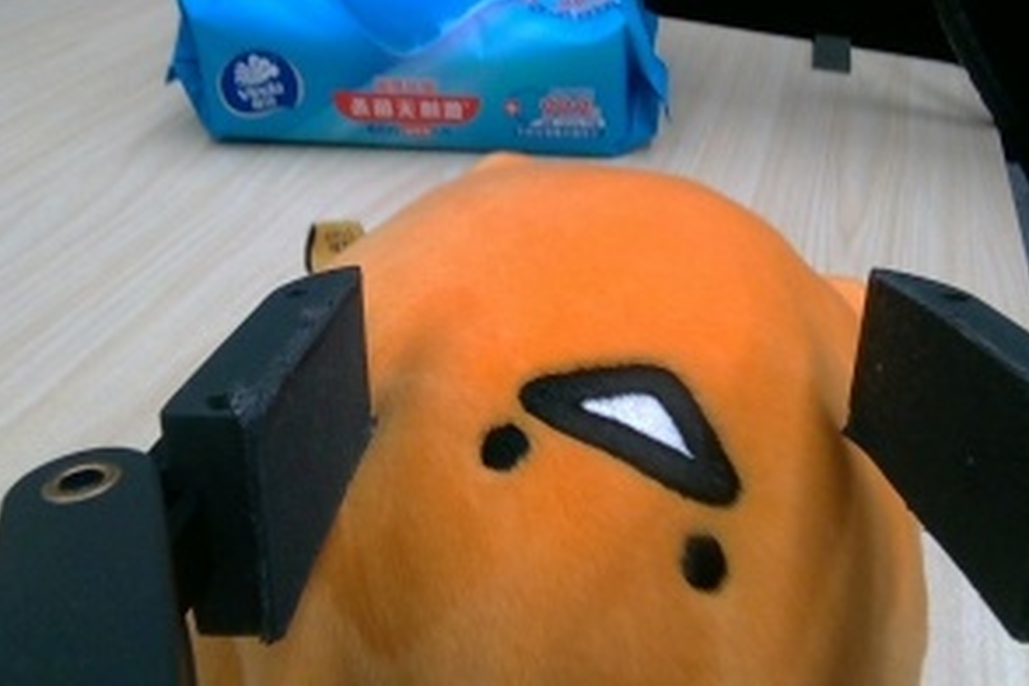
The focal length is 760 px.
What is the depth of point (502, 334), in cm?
8.8
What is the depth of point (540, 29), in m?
0.308
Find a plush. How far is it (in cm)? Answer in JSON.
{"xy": [621, 519], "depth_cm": 7.8}
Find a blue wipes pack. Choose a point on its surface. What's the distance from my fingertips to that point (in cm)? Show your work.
Where the fingertips would meet: at (610, 316), depth ≈ 11.4 cm
Blue wipes pack: at (477, 47), depth ≈ 30.7 cm
Ahead = object depth − fingertip depth = 30.7 − 11.4 = 19.3 cm
Right of the fingertips ≈ -3.7 cm
Down from the fingertips ≈ -9.6 cm
Straight-line distance = √(ahead² + right² + down²) = √(19.3² + (-3.7)² + (-9.6)²) = 21.9 cm
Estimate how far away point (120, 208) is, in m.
0.302
